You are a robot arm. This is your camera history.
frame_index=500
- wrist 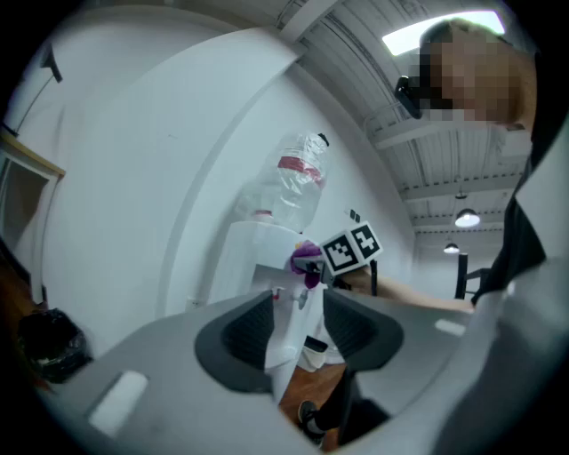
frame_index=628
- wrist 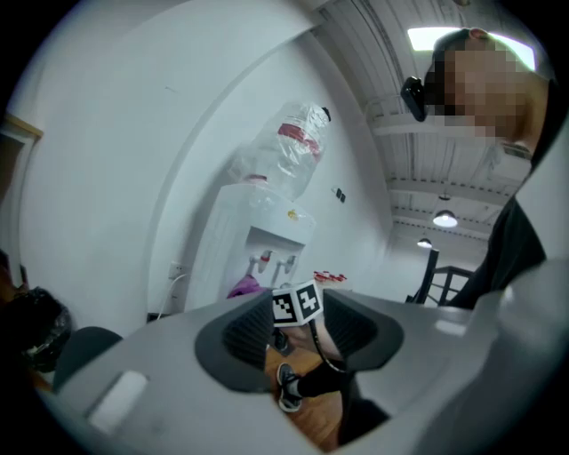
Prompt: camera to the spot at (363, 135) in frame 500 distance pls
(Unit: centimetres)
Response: 154.1

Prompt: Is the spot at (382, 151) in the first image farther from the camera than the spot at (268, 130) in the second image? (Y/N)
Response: Y

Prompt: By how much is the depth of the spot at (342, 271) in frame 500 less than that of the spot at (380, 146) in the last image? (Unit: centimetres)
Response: 181.5

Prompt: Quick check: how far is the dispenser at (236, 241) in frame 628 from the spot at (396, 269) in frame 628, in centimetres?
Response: 567.6

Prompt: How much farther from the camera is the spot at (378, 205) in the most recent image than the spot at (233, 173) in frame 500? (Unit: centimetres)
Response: 191.2

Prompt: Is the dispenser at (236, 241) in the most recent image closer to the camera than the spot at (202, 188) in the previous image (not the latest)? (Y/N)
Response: Y

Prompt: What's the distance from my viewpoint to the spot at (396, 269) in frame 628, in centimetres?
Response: 399.8

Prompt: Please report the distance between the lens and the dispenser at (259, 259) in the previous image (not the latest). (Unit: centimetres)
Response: 30.9

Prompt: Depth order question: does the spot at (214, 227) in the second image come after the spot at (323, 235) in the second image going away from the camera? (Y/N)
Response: N

